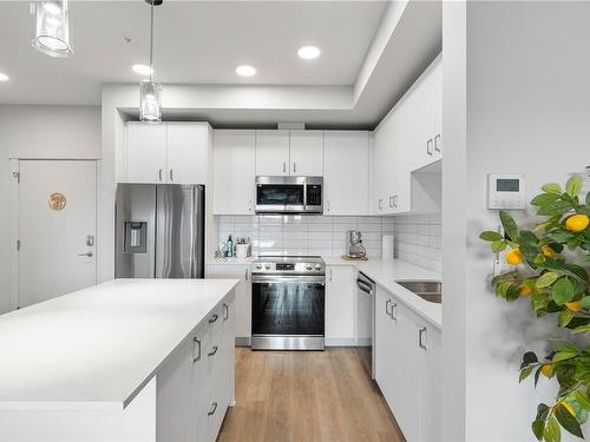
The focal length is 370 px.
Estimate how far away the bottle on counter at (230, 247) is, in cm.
413.3
